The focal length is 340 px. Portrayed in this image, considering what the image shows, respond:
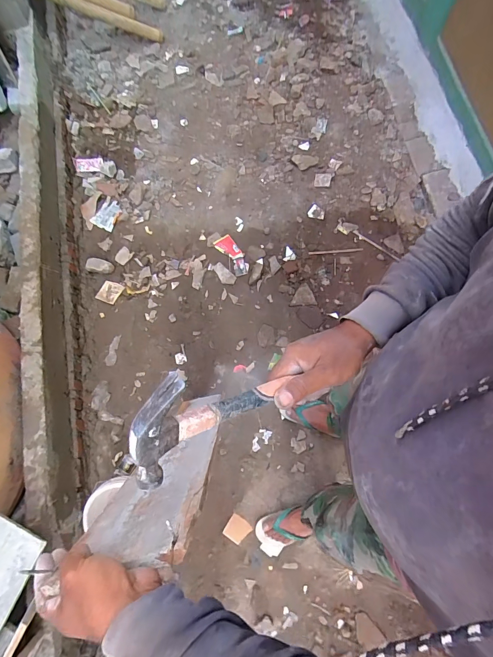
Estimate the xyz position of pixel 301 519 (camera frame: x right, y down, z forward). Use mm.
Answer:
(190, 661, 1177)

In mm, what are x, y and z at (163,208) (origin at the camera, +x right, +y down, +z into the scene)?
(-403, -578, 1645)

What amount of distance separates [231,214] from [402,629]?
176.7cm

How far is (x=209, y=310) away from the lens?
5.005ft

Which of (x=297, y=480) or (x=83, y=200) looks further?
(x=83, y=200)

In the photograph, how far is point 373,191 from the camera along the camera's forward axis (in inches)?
65.93

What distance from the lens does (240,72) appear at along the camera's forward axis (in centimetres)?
185.6

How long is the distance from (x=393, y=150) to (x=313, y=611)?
6.776 ft

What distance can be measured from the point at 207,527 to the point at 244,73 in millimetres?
2212

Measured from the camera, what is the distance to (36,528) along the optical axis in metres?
1.02

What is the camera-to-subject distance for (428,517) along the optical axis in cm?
24.9

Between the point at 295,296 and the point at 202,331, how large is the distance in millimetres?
440

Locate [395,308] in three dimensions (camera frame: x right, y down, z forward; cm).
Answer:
(17.4, -2.3, 39.8)

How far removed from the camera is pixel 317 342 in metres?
0.41

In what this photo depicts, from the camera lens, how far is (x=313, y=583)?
3.996 feet

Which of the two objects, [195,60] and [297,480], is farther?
[195,60]

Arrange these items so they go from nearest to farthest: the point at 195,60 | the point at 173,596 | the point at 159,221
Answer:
the point at 173,596, the point at 159,221, the point at 195,60

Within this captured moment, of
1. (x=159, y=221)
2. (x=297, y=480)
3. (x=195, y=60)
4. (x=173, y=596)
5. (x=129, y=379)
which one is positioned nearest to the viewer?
(x=173, y=596)

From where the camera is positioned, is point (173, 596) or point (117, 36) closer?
point (173, 596)

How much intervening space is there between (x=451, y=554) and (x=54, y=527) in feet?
3.94

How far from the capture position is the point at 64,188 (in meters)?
1.57

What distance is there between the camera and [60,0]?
165.4cm

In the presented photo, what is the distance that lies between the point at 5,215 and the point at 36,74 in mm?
642
